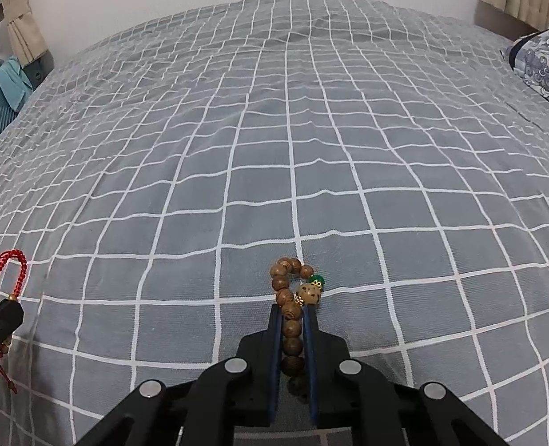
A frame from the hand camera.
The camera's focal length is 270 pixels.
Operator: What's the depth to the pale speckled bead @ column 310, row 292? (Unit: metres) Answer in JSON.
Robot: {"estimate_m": 0.118}
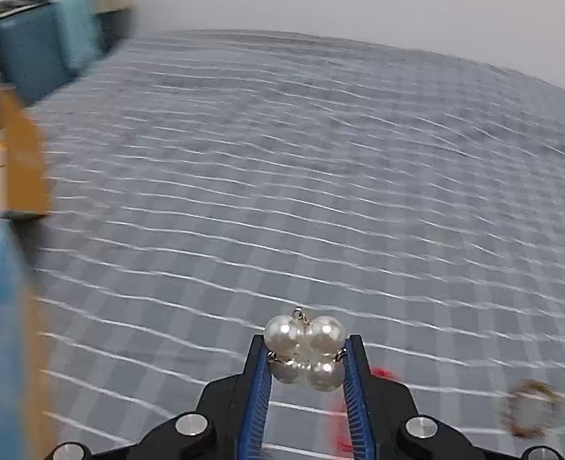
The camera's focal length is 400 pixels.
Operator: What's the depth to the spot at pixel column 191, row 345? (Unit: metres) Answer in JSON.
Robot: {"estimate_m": 0.337}
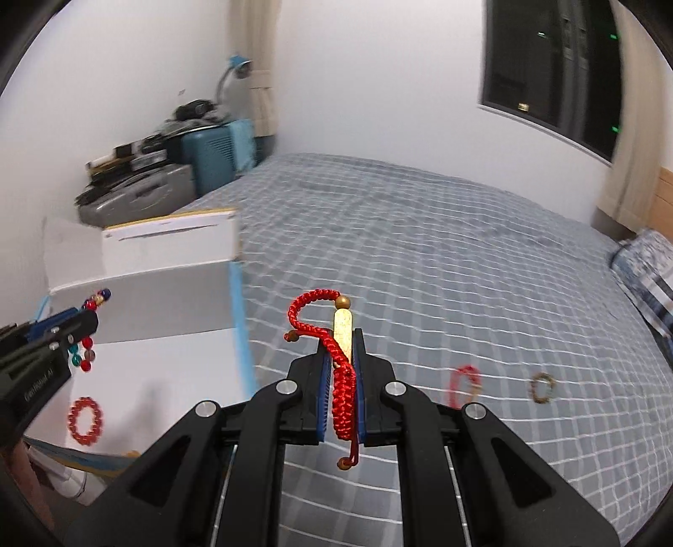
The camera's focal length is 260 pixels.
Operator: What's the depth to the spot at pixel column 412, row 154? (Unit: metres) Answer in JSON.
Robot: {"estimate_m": 1.044}
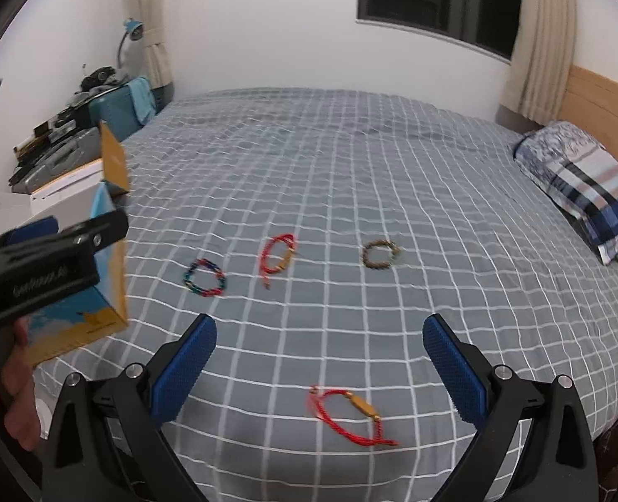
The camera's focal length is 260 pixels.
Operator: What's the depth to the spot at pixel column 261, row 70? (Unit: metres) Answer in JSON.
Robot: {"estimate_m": 0.984}
